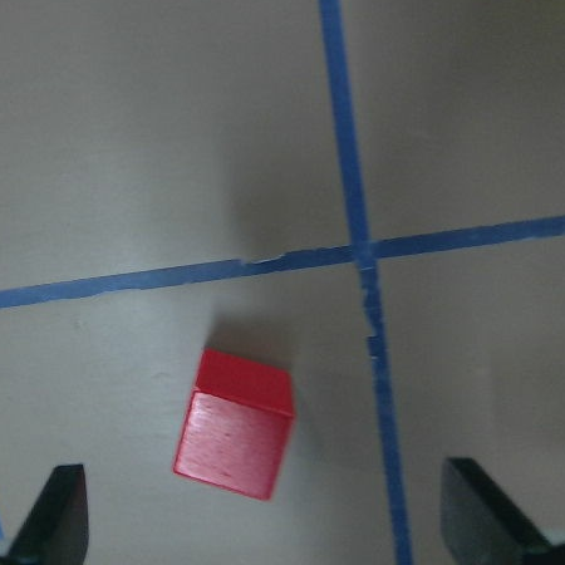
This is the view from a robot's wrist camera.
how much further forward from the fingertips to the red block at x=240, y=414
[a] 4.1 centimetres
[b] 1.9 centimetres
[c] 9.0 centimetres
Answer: c
